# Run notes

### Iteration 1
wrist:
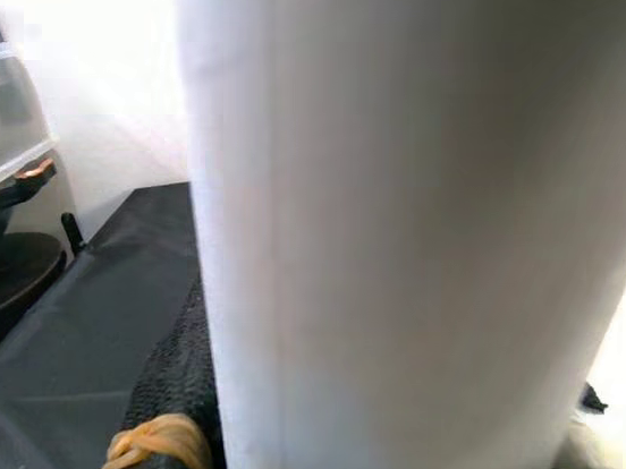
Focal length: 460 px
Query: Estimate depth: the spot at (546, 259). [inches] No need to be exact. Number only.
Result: 2
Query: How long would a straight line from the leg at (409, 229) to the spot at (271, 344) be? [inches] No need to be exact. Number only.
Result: 1
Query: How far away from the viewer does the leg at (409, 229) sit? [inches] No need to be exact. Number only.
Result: 2

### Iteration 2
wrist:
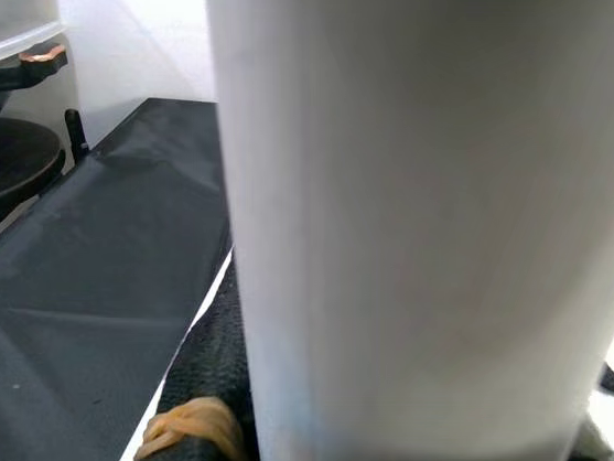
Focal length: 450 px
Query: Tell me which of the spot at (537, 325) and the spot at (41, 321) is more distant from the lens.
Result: spot at (41, 321)
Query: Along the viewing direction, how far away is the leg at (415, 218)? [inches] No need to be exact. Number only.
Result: 2
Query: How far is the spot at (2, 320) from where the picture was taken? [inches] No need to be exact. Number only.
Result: 12
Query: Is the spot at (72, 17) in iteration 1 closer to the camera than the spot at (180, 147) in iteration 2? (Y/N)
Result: N
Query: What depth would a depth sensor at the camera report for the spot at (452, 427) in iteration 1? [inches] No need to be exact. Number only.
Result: 2
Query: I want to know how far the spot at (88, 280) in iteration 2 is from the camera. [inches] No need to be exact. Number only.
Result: 14
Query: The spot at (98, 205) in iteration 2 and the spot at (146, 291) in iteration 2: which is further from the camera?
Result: spot at (98, 205) in iteration 2
